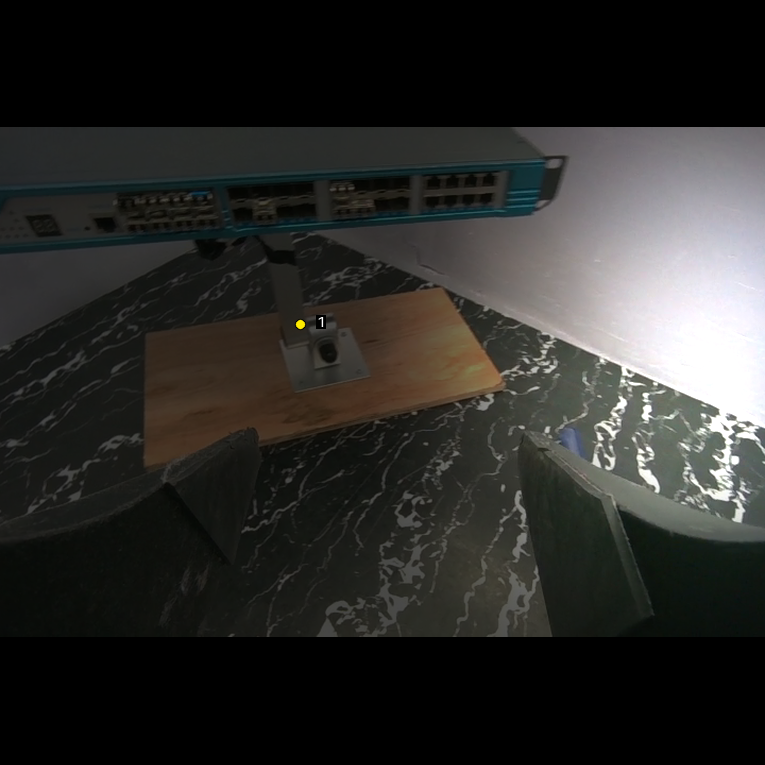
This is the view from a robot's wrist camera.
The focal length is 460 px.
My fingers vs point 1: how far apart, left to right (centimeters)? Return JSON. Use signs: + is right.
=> {"right_cm": -11.6}
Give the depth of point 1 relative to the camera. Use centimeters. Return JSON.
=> {"estimate_cm": 53.9}
